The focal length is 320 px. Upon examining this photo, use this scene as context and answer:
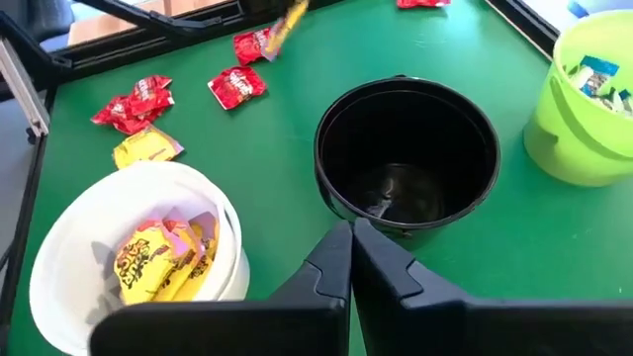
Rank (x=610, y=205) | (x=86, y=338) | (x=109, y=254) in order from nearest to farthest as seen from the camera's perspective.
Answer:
(x=86, y=338)
(x=109, y=254)
(x=610, y=205)

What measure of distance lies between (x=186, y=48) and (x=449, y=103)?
1.490ft

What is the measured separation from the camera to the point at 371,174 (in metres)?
0.37

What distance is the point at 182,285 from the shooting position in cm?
26.6

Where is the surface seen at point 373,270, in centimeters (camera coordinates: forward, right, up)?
(7.3, 1.2, -2.1)

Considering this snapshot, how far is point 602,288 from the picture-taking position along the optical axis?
0.956ft

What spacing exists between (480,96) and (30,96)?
2.084ft

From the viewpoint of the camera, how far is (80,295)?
25.7 centimetres

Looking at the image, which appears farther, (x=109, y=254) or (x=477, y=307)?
(x=109, y=254)

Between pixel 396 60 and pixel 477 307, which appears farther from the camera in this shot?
pixel 396 60

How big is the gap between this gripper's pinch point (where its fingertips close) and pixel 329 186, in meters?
0.13

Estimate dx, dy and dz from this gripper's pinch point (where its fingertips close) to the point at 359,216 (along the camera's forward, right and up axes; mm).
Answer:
(121, 16, -9)

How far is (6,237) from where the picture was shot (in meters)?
0.39

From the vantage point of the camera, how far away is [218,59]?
1.695 feet

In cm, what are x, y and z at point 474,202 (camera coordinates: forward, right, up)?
(22.3, 10.6, -1.7)

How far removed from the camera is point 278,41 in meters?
0.51

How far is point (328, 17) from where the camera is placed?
1.783ft

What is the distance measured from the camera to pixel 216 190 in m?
0.26

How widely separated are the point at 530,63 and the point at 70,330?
0.58 meters

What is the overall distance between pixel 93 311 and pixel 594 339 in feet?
1.06

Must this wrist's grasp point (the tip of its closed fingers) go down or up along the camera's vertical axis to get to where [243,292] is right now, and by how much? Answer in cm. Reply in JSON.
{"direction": "down", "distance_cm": 9.2}

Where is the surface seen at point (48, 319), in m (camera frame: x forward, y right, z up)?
(0.219, -0.188, -0.098)

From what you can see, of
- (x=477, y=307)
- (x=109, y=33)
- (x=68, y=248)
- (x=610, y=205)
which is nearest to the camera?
(x=477, y=307)

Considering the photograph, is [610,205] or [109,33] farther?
[109,33]

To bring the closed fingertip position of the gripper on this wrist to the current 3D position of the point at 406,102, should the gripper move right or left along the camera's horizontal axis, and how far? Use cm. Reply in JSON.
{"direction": "right", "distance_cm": 7.0}

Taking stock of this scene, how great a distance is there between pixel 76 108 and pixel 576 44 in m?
0.66
